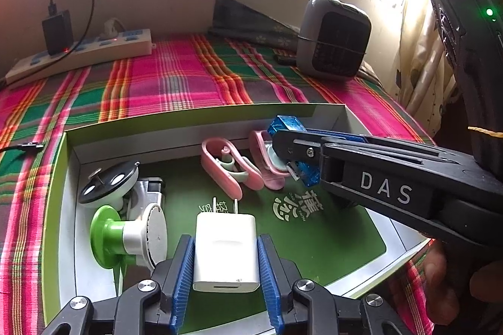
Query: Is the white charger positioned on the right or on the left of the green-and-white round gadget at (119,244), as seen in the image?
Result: right
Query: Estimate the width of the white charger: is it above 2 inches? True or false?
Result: false
